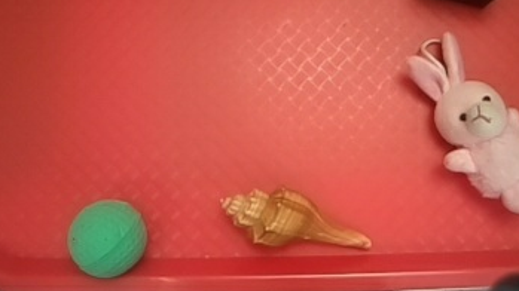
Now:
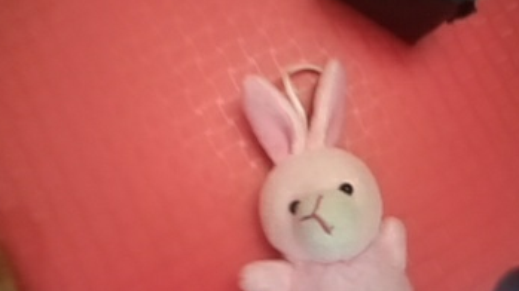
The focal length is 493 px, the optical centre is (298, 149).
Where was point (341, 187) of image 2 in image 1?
[484, 99]
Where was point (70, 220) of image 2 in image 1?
[333, 169]
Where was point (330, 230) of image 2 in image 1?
[490, 121]
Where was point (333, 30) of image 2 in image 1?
[435, 14]
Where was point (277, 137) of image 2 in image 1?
[433, 86]
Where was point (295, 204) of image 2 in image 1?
[463, 115]
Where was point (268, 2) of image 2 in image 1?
[393, 11]
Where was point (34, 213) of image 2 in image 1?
[312, 171]
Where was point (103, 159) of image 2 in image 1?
[338, 130]
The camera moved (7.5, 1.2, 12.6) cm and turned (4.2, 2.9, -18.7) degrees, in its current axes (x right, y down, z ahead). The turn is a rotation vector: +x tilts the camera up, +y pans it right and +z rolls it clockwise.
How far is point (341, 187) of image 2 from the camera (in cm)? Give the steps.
Same point in image 1: (484, 99)
Lens distortion: small
Without the rotation = (484, 99) rotated by (-4.2, -2.9, 18.7) degrees = (457, 192)
Parallax in x = 457 - 341 = 116 px
Pixels from centre = 457 - 298 = 159 px
Depth = (focal length * move right - pixels from centre * move ahead) / parallax = (493 * 7.5 - 159 * 12.6) / 116 = (3697.5 - 2003.4) / 116 = 1694.1 / 116 = 14.6 cm
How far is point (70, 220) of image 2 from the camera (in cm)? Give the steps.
Same point in image 1: (333, 169)
Lens distortion: small
Without the rotation = (333, 169) rotated by (-4.2, -2.9, 18.7) degrees = (294, 211)
Parallax in x = 294 - 70 = 224 px
Pixels from centre = 294 - 298 = -4 px
Depth = (focal length * move right - pixels from centre * move ahead) / parallax = (493 * 7.5 - (-4) * 12.6) / 224 = (3697.5 - (-50.4)) / 224 = 3747.9 / 224 = 16.7 cm
